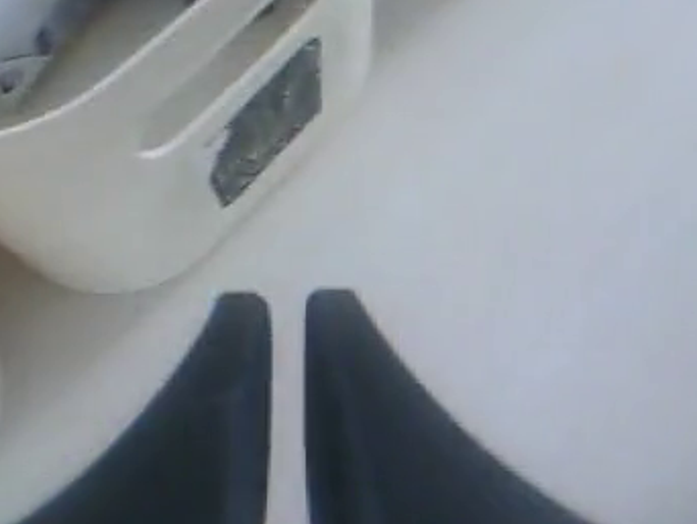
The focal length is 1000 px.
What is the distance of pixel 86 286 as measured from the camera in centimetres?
34.9

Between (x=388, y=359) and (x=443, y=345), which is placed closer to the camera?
(x=388, y=359)

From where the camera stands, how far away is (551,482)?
0.324 metres

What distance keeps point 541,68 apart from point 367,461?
0.316 meters

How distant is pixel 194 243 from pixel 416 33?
0.409 ft

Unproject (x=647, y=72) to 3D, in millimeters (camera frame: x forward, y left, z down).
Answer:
(372, -110, -70)

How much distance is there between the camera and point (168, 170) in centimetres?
28.1

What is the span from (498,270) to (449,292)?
0.018 metres

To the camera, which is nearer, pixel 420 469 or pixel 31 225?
pixel 420 469

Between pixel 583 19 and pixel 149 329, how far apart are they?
0.200 metres

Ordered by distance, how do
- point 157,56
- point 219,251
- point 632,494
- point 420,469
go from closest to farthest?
point 420,469 < point 157,56 < point 632,494 < point 219,251

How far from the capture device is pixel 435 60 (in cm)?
38.3

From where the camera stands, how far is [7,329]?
358 mm

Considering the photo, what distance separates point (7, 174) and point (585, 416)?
19.4 cm

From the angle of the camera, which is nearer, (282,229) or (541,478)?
(541,478)

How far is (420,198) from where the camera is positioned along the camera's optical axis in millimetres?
363

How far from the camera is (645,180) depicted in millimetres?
357

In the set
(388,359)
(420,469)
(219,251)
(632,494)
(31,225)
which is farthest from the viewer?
(219,251)

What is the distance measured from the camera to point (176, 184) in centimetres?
29.1

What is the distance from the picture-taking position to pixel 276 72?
0.292 meters

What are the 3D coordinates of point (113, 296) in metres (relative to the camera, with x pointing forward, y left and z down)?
(0.360, 0.085, 0.012)

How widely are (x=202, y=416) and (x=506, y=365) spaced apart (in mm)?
259

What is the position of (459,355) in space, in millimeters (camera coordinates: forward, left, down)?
(341, -36, 30)
